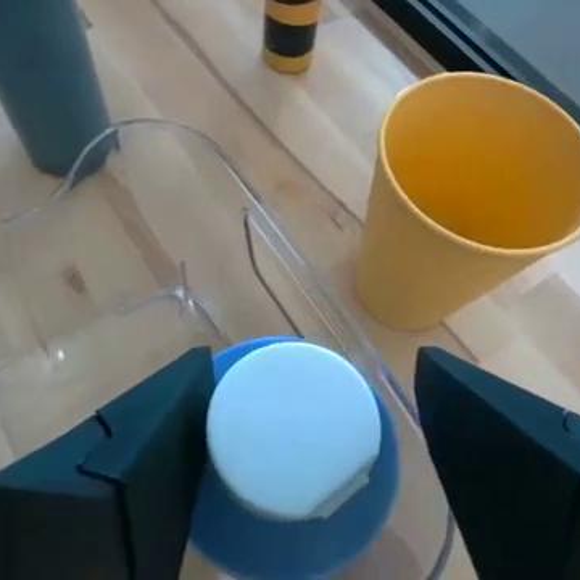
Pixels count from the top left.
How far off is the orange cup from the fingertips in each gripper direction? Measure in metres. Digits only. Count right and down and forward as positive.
[0.08, -0.01, 0.14]
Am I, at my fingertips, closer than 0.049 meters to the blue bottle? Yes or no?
Yes
